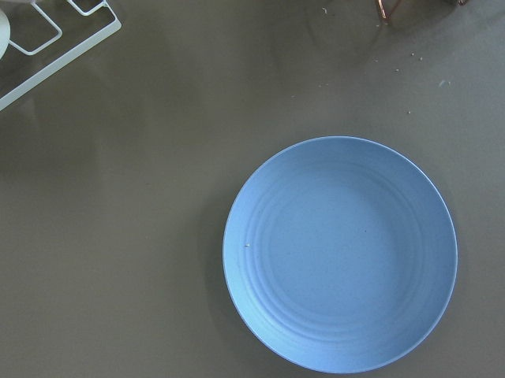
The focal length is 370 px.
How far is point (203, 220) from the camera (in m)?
0.381
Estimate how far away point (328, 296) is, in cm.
37.0
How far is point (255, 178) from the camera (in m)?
0.363
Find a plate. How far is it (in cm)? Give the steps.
Location: (341, 250)
Edge pixels: (223, 254), (456, 254)
Size in pixels = 456 − 223 = 233 px
Physical size ≈ 22.7 cm
Distance = focal length × physical size ÷ size in pixels = 370 × 22.7 ÷ 233 = 36.0 cm
